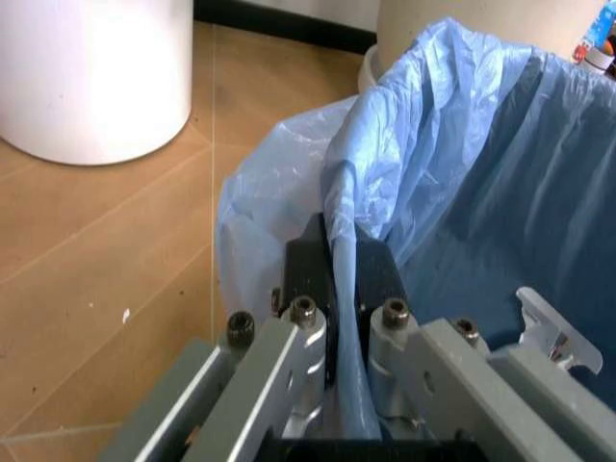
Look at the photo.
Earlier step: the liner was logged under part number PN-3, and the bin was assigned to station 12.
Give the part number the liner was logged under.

The liner was logged under part number PN-3.

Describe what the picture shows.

A gripper with dark fingertips pinches the edge of a blue plastic bag above a brownish floor, with a white rounded object at the upper left and a shiny metallic-looking piece at the lower right.

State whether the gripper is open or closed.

Closed on the blue plastic

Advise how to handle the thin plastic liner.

Grip it firmly by a gathered fold and pull slowly so the thin plastic doesn't tear.

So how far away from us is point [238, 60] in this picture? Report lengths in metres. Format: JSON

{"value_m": 0.847}

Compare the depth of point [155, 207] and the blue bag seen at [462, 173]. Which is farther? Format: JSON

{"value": "point [155, 207]"}

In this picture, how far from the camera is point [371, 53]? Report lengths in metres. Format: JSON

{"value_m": 0.797}

